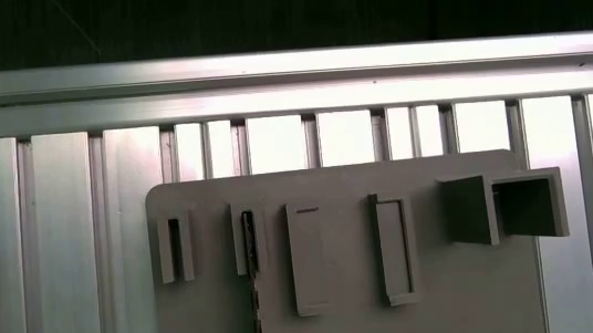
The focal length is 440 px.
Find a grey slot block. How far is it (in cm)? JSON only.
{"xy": [395, 236], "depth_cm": 22.7}
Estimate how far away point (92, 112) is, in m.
0.24
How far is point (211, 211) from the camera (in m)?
0.23
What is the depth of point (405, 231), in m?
0.23
